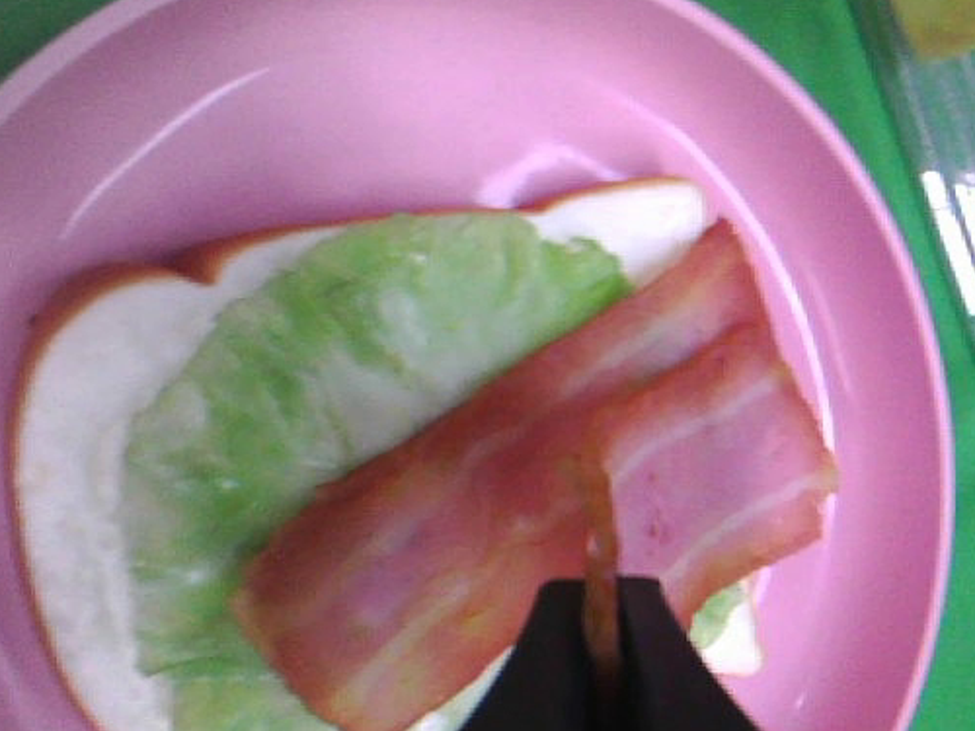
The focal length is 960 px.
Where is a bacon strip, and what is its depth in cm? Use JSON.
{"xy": [443, 558], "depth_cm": 15.7}
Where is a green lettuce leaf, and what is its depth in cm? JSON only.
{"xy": [326, 388], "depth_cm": 15.5}
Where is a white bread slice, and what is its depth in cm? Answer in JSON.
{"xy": [80, 420], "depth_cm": 14.7}
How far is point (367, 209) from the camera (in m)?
0.18
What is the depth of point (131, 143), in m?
0.16
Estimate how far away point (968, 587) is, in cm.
27.1
